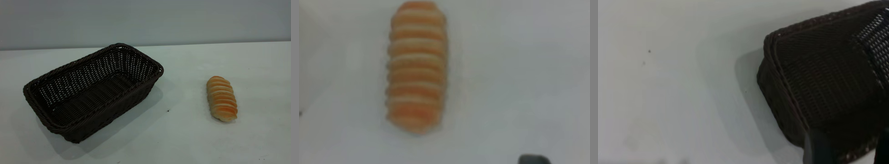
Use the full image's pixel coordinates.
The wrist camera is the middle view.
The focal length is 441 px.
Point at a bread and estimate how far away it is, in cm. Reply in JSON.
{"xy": [417, 68], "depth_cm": 44.2}
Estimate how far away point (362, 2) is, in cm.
54.2
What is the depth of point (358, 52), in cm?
51.4
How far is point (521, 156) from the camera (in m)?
0.427
